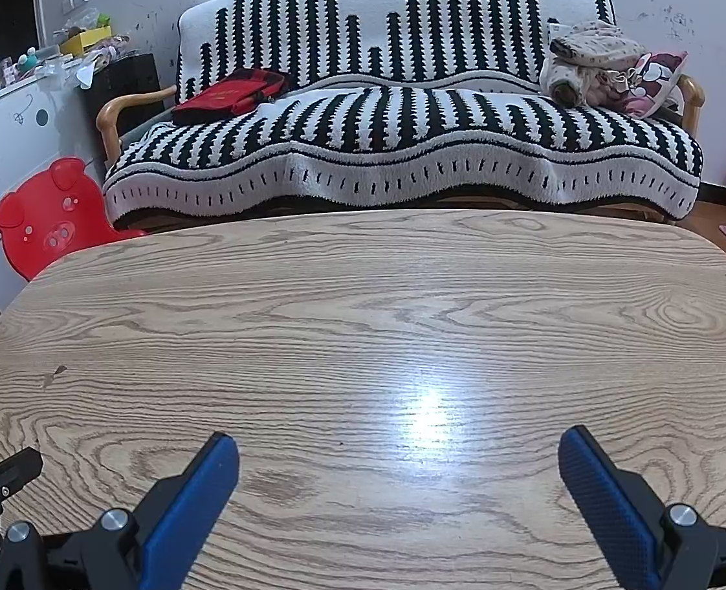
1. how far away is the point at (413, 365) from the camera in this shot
31.4 cm, roughly.
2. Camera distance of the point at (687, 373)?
It's roughly 26.1 cm from the lens.
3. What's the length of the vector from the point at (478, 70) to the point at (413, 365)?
That's roughly 116.6 cm.
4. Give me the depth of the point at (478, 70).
Roughly 110.6 cm from the viewpoint.
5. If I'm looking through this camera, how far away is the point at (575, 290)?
Roughly 36.3 cm.
